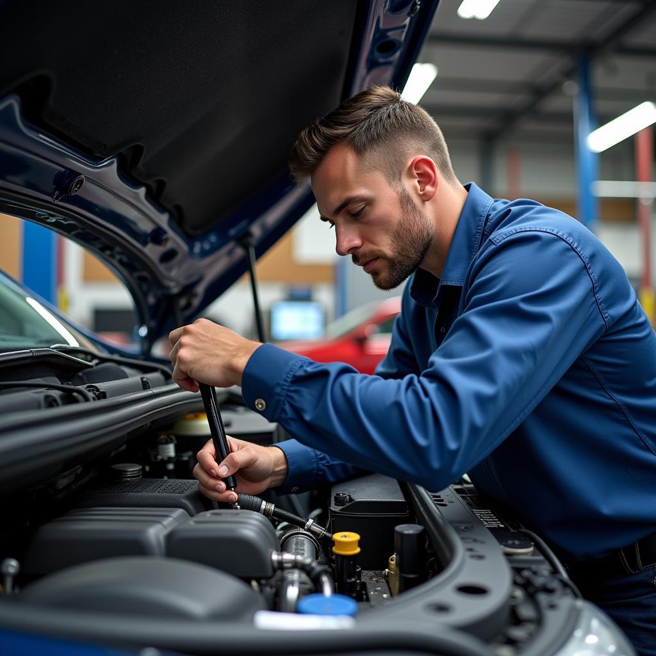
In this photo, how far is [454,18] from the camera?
7.32m

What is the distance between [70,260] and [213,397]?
35.0ft

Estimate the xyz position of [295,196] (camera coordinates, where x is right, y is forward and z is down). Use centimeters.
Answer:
(-10, 184, -38)

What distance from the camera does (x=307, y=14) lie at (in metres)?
1.17

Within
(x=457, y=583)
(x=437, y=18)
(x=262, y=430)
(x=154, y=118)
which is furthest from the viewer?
(x=437, y=18)

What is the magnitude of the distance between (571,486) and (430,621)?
1.68 ft

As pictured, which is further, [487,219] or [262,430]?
[262,430]

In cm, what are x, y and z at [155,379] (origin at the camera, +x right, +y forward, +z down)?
(-39, 144, 12)

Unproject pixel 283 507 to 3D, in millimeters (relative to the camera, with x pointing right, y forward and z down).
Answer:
(-112, 1586, 449)

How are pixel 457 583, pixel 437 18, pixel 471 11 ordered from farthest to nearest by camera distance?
1. pixel 437 18
2. pixel 471 11
3. pixel 457 583

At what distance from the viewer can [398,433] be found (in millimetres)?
858

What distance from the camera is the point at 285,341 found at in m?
7.70

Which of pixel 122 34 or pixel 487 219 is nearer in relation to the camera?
pixel 122 34

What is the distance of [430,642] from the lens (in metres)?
0.56

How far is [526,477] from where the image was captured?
109cm

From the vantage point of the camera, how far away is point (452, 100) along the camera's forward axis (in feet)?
35.7

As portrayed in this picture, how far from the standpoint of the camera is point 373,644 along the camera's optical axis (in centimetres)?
56

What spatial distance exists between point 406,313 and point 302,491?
497mm

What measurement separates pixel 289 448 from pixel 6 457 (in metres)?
0.69

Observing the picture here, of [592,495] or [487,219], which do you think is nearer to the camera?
[592,495]

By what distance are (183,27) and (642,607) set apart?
1.21 m

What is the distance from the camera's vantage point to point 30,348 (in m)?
1.29

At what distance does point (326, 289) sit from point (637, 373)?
10578 millimetres
